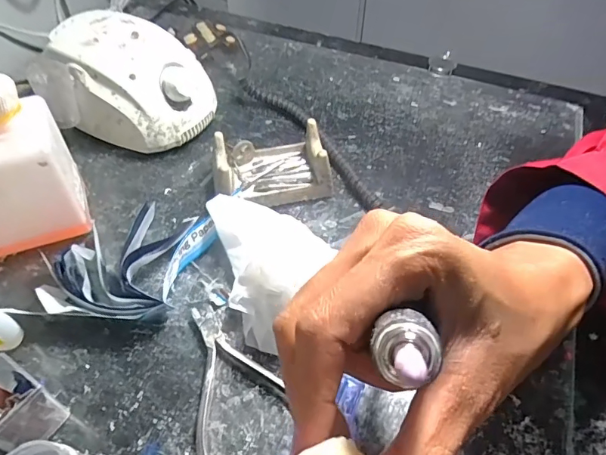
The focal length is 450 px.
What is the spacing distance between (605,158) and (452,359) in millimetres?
220

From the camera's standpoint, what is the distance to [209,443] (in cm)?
26.4

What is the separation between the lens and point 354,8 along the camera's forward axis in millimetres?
1060

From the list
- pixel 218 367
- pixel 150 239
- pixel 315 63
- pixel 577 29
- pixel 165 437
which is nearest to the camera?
pixel 165 437

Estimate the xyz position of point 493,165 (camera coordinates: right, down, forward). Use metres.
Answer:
(0.178, -0.058, 0.418)

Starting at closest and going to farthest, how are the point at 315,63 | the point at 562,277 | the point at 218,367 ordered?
the point at 562,277 → the point at 218,367 → the point at 315,63

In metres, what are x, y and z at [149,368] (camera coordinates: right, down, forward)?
(-0.100, 0.092, 0.292)

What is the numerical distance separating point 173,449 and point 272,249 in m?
0.140

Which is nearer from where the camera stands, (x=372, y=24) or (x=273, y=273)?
(x=273, y=273)

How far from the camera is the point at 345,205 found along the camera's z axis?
1.266 ft

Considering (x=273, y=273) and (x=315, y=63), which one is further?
(x=315, y=63)

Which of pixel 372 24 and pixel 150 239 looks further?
pixel 372 24

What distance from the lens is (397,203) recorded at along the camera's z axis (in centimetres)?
38.5

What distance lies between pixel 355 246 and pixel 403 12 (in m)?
1.064

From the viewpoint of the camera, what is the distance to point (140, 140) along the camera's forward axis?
0.402 meters

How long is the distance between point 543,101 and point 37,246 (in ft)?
1.650

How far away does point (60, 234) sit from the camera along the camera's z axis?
34.6cm

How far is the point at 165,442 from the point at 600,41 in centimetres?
127.6

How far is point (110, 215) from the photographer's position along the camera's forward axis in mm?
376

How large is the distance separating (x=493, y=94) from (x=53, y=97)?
1.422 ft

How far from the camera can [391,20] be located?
43.26 inches

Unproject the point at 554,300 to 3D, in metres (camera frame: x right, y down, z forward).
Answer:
(0.094, 0.027, 0.168)

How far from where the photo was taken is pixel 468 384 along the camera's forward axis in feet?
0.453
